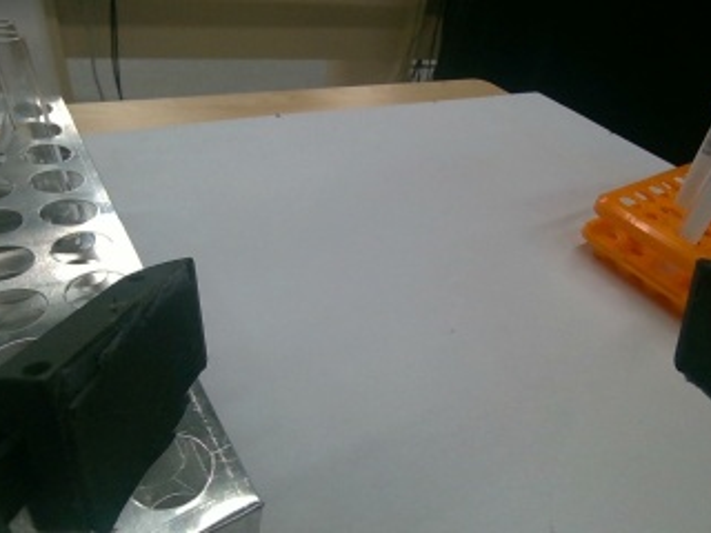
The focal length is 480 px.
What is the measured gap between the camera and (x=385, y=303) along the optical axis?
0.935 ft

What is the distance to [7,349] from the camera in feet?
0.462

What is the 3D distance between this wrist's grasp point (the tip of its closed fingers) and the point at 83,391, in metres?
0.072

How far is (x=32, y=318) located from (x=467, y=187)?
33.5cm

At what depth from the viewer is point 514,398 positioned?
244 mm

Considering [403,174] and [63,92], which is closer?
[403,174]

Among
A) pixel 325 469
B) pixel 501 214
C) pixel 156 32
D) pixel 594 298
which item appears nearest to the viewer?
pixel 325 469

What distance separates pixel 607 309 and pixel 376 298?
159mm

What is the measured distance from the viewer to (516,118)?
55.8 cm

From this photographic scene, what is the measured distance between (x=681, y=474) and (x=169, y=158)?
0.380m

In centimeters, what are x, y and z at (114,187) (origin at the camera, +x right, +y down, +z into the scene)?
(-16.0, -5.3, 33.2)

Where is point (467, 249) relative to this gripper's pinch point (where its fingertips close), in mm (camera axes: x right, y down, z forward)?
(63, -14, 229)

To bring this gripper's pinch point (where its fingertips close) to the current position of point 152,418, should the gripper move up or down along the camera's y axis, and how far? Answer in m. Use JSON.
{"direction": "down", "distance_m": 0.021}

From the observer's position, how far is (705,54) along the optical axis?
0.924 metres

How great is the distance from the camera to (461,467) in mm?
210

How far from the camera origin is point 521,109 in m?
0.588

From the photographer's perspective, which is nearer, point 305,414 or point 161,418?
point 161,418

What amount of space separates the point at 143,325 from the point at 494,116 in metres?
0.553

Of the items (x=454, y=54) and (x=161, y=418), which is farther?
(x=454, y=54)

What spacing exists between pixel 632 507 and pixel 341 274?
19.2cm

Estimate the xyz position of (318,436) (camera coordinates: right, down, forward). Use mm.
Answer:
(-16, 75, 213)

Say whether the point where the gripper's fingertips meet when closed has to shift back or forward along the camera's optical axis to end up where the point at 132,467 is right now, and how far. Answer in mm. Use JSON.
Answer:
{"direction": "back", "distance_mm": 41}

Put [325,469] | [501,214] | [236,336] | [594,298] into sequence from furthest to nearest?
[501,214]
[594,298]
[236,336]
[325,469]

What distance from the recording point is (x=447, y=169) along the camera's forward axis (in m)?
0.431

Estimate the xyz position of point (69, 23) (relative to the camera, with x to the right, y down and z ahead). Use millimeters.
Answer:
(-751, -643, 1320)

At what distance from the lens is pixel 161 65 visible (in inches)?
58.57

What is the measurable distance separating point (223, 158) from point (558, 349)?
281 millimetres
